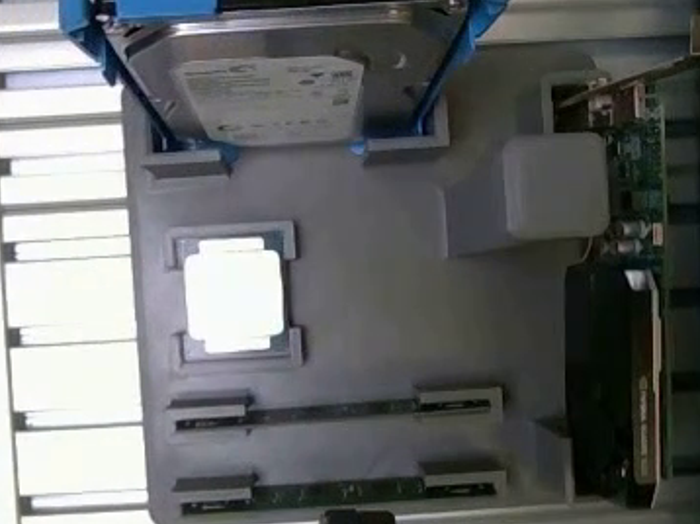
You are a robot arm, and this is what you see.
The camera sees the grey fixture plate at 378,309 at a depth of 35.0 cm.
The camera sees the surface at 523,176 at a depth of 21.7 cm.
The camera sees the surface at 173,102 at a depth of 26.7 cm.
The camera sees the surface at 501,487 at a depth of 33.1 cm.
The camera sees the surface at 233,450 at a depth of 34.5 cm.
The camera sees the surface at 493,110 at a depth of 35.9 cm.
